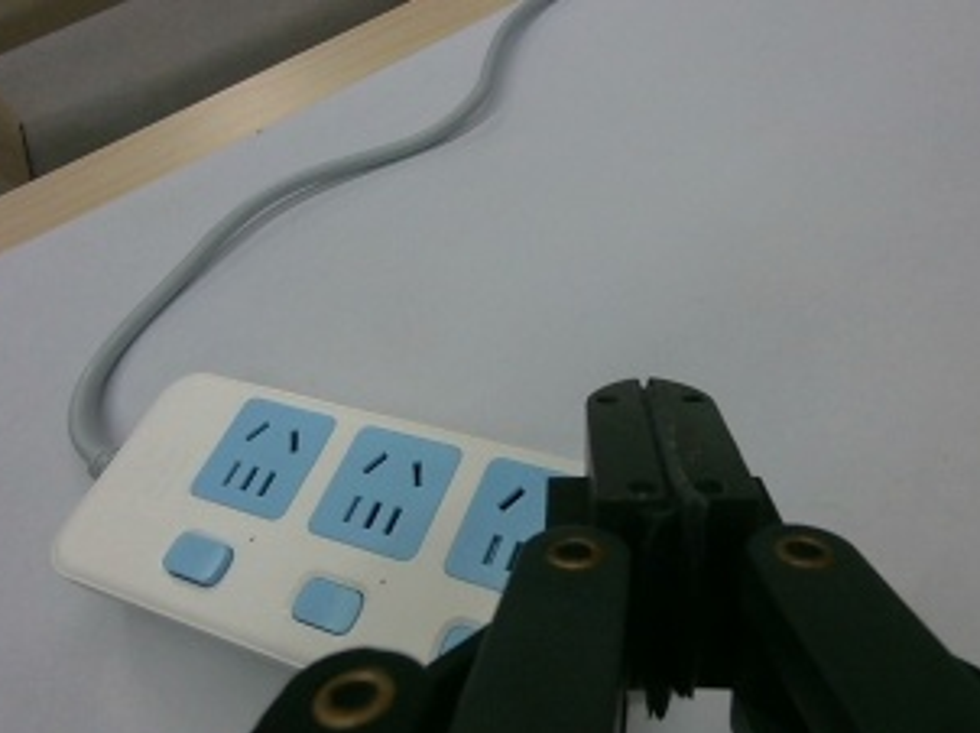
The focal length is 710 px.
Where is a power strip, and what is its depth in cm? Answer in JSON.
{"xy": [313, 527], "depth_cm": 18.8}
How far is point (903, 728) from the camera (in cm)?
5.0
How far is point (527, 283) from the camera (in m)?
0.27
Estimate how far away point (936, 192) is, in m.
0.26
